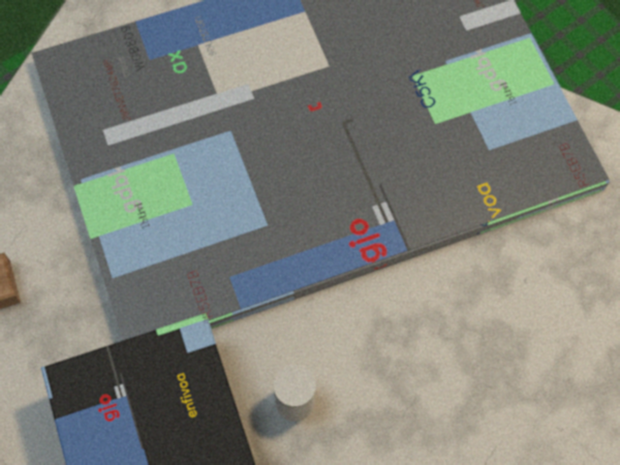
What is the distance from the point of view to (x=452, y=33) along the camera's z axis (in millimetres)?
514

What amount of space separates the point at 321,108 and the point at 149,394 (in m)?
0.17

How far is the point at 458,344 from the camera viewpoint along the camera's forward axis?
0.46 meters

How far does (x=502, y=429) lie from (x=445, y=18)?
0.20 m

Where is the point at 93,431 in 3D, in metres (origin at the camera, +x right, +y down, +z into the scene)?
(-0.086, 0.079, 0.407)

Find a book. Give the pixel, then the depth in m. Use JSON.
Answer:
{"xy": [302, 145], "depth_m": 0.489}

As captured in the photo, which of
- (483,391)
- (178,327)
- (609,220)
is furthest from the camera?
(609,220)

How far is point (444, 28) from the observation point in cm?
51.5

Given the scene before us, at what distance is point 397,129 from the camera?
1.617ft

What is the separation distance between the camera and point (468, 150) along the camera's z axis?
0.49 m

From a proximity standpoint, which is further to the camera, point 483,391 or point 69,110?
point 69,110

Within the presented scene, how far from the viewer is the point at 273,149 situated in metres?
0.49

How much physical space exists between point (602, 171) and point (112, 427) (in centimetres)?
25.3

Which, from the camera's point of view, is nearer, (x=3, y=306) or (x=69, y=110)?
(x=3, y=306)

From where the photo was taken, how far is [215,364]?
41.8 centimetres

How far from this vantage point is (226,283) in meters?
0.46

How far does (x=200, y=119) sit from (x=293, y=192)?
0.06 meters

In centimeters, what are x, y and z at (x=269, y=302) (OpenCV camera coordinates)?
(-1.8, 3.1, 46.1)
